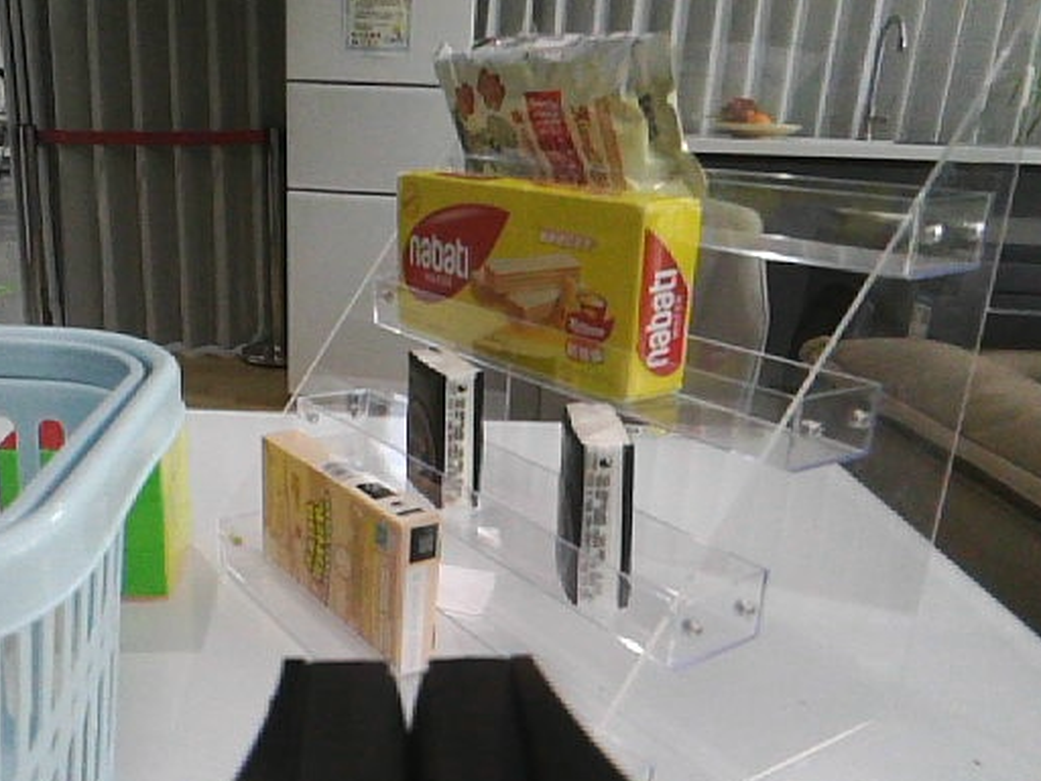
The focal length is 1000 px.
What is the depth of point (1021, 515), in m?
1.110
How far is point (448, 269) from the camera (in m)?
0.556
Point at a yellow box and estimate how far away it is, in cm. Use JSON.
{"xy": [556, 281], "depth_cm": 48.8}
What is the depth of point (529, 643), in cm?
54.1
